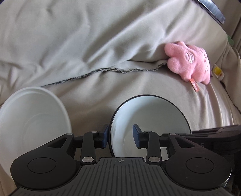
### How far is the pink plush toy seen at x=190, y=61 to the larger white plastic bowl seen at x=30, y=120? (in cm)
~46.9 centimetres

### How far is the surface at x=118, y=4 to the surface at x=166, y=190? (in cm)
~29.7 centimetres

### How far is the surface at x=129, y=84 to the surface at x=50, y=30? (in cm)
~23.3 centimetres

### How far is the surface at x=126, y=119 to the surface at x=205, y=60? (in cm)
~38.8 centimetres

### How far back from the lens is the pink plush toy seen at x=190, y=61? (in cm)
~30.5 centimetres

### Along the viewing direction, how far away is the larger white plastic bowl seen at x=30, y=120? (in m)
~0.178 metres

